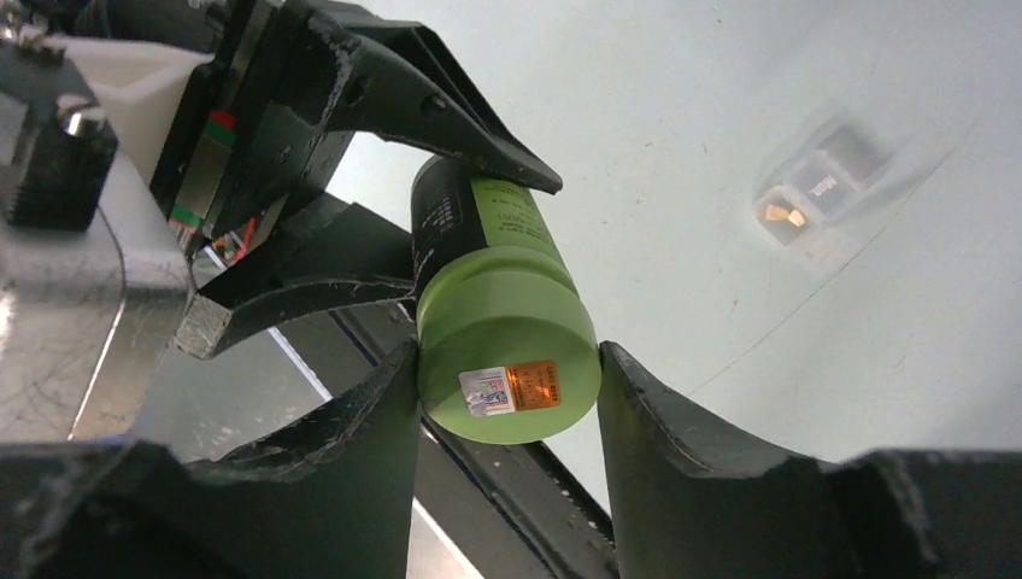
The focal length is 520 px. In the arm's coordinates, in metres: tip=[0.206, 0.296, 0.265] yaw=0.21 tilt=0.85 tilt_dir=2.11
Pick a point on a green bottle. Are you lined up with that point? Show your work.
Green bottle: at (509, 358)
Where the gripper would land if lowered straight down: (513, 351)
Gap right in the picture ≈ 0.007 m
Gap up in the picture ≈ 0.003 m
Picture right, in the arm's axes = (cos(yaw), sin(yaw)) = (cos(0.21), sin(0.21)) = (0.978, 0.208)
Picture up, in the arm's axes = (-sin(yaw), cos(yaw)) = (-0.208, 0.978)
Move = gap right × picture right + gap up × picture up = 0.007 × (0.978, 0.208) + 0.003 × (-0.208, 0.978) = (0.006, 0.004) m
New position = tip + move = (0.206, 0.296) + (0.006, 0.004) = (0.212, 0.300) m
Length of the move = √(0.006² + 0.004²) = 0.007 m
Lined up (within 0.02 m)? 0.007 < 0.02, so yes
